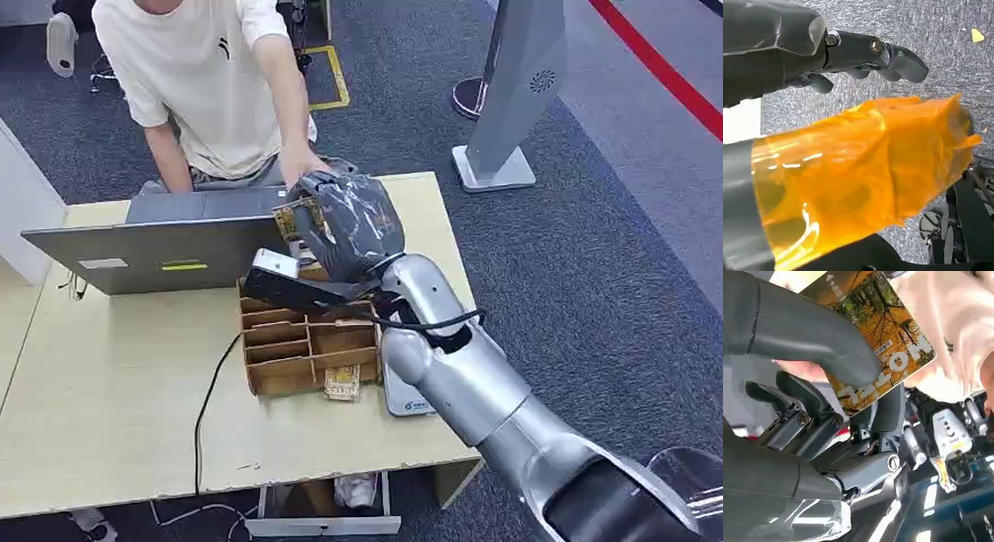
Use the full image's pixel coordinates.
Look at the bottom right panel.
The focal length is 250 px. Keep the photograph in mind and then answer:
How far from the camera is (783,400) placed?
0.538 feet

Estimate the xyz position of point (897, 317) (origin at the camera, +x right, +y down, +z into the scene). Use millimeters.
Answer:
(19, -44, 119)

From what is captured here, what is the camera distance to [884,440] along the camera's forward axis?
0.13m

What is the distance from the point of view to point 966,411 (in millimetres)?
2081

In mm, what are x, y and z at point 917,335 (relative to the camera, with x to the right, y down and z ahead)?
(28, -34, 117)

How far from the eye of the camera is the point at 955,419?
1.93 m

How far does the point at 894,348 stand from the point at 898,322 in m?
0.01

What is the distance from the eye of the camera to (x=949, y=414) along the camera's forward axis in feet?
6.37

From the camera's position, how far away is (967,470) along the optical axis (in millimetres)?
2010

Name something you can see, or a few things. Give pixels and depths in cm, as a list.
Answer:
- card [879,339]: 12.1 cm

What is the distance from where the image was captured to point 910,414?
2.13 metres

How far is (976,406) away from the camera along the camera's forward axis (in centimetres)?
205.9
